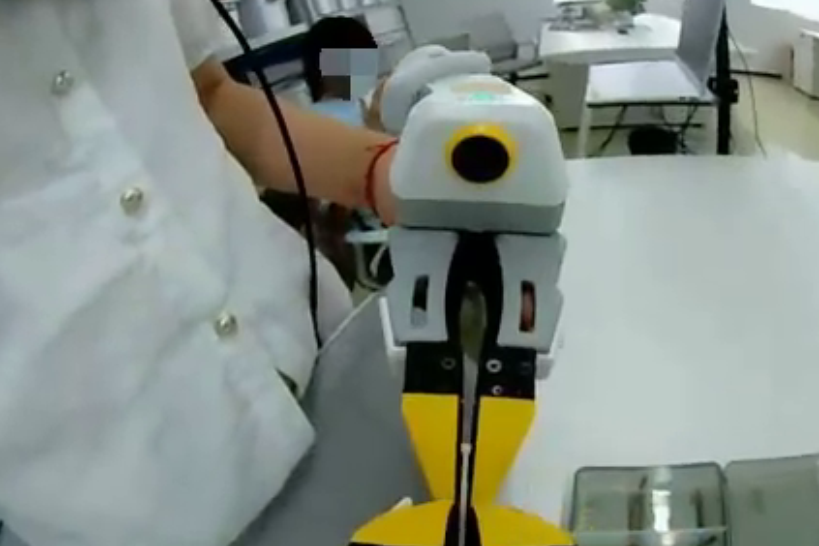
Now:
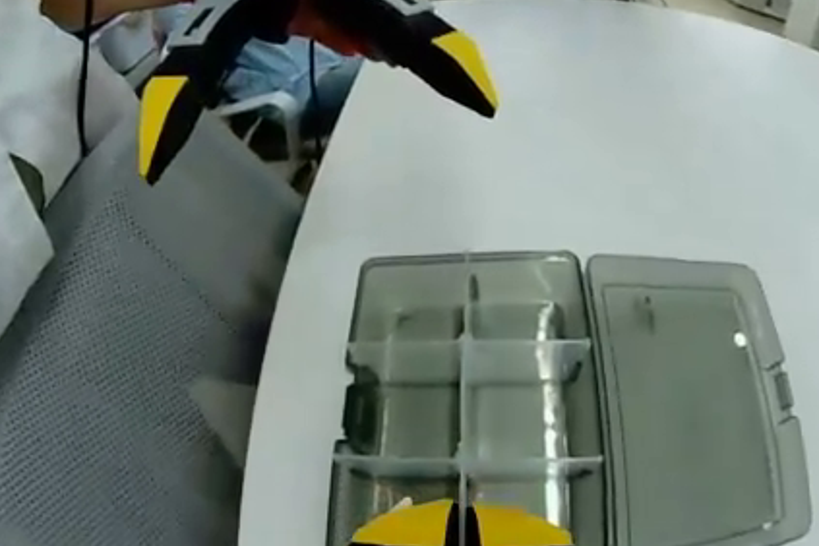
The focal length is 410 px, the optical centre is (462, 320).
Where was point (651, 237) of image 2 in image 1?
[762, 428]
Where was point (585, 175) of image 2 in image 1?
[716, 375]
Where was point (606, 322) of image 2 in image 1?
[734, 510]
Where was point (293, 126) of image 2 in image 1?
hidden
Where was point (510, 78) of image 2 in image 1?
[648, 269]
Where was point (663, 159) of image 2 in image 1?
[772, 352]
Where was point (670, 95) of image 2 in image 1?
[776, 276]
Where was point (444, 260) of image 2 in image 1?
[631, 472]
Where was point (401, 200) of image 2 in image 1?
[578, 399]
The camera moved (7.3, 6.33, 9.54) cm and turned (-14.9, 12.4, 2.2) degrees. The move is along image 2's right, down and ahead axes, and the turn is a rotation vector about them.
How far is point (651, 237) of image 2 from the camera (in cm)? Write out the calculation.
Same point in image 1: (762, 428)
Lens distortion: too large to triangulate
Estimated depth ≈ 26.3 cm
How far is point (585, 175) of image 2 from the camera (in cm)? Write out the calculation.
Same point in image 1: (716, 375)
Lens distortion: too large to triangulate
Estimated depth ≈ 29.8 cm
